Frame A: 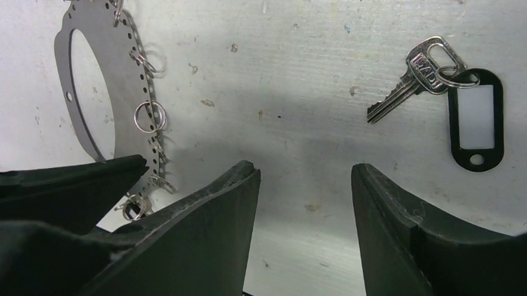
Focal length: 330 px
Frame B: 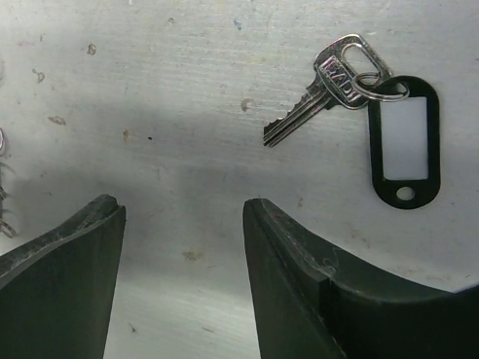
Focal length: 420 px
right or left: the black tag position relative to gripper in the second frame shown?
right

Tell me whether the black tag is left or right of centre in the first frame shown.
right

